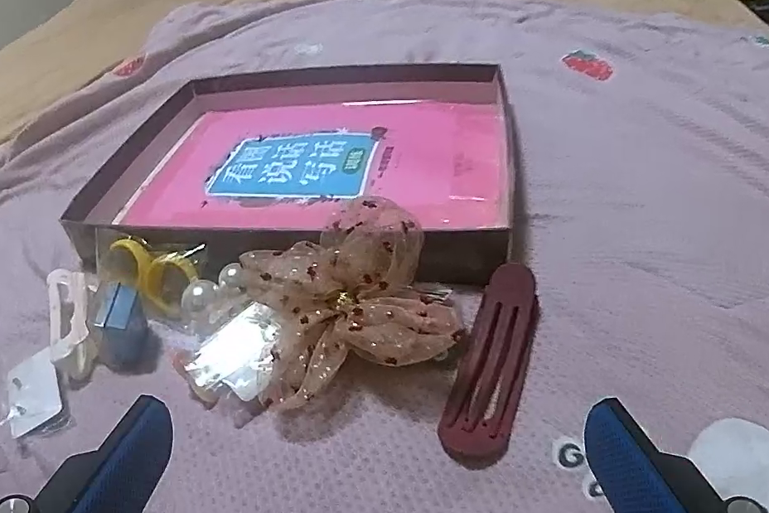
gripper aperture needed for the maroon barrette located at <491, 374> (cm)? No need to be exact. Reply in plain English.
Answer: It measures about 3 centimeters.
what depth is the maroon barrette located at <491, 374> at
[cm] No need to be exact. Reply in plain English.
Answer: Roughly 24 centimeters.
